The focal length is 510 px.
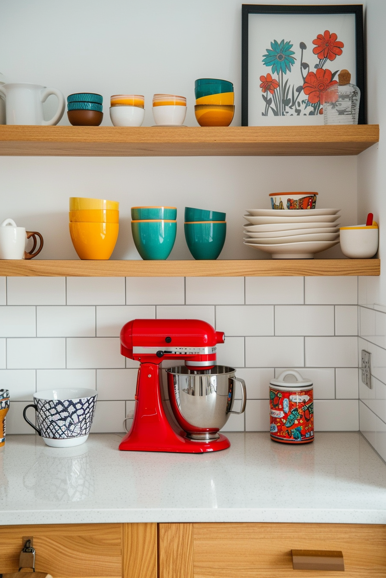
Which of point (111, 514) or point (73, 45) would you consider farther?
point (73, 45)

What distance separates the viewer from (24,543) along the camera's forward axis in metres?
1.18

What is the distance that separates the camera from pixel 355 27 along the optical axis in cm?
159

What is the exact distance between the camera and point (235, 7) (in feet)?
5.33

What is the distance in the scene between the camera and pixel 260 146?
1482 millimetres

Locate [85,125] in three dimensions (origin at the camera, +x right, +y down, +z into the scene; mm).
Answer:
(-310, -470, 1463)

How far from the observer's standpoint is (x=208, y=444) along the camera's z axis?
59.5 inches

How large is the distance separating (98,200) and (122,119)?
24 centimetres

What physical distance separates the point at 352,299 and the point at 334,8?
0.92 metres

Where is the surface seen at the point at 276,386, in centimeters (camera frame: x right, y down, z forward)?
(26, 30, 158)

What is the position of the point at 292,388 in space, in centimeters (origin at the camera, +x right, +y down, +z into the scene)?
(30, 31, 156)

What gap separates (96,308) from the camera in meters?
1.69

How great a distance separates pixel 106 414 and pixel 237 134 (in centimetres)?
99

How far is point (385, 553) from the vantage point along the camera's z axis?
1173 mm

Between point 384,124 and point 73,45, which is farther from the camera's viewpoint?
point 73,45

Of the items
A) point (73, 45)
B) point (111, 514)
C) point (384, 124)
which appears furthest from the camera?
point (73, 45)

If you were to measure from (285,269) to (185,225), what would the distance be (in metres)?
0.32

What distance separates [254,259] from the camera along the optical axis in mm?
1678

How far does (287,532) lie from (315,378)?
62cm

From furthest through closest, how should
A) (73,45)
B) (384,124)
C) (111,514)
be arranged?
1. (73,45)
2. (384,124)
3. (111,514)

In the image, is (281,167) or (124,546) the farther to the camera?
(281,167)

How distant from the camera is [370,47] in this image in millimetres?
1538

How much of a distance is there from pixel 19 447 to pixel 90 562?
1.66 feet
